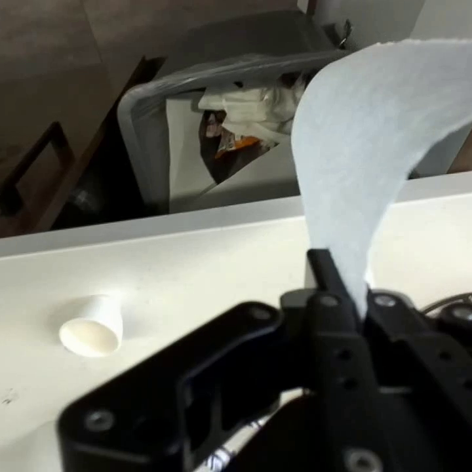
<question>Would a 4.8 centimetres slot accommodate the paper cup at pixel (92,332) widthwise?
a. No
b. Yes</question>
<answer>a</answer>
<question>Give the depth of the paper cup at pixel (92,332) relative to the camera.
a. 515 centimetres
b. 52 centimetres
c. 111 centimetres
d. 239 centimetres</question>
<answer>b</answer>
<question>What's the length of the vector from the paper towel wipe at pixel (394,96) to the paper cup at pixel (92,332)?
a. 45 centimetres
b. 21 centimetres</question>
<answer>a</answer>
